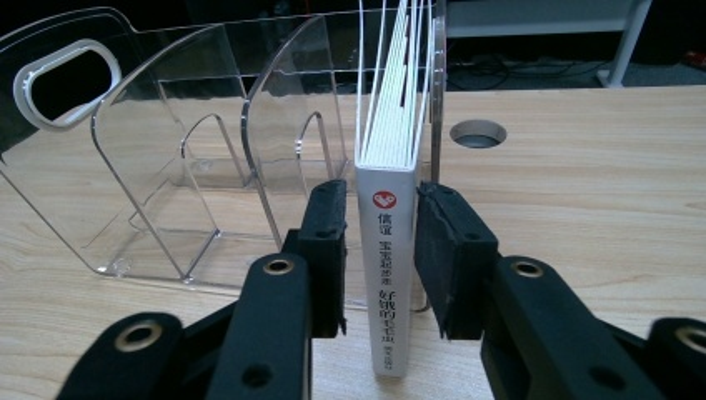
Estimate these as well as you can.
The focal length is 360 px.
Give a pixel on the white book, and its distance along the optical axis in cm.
(383, 207), 10 cm
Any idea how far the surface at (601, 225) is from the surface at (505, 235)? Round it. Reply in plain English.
It comes to 6 cm.
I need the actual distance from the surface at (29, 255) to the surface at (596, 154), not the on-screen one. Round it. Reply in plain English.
They're about 47 cm apart.
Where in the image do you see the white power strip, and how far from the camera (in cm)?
I can't spot any white power strip.
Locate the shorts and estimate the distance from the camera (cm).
I can't see the shorts here.
